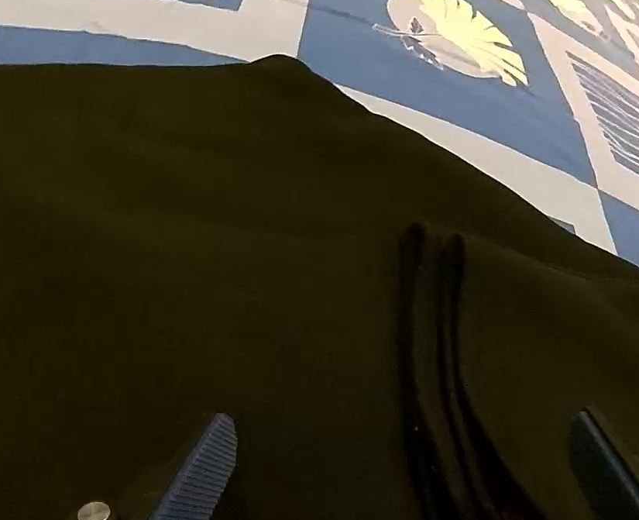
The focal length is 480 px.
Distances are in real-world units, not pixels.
Prompt: Measure how far pixel x=183, y=224 and pixel x=592, y=25 are from each other.
Response: Close to 60.1 centimeters.

Prompt: I want to know how far pixel x=183, y=224 is from the camera.
Response: Approximately 15.9 centimeters.

Prompt: I want to know how far pixel x=175, y=211 is from pixel x=259, y=421.
Response: Around 7.6 centimeters.

Prompt: dist pixel x=56, y=59 to pixel x=324, y=480?
Response: 22.4 centimeters

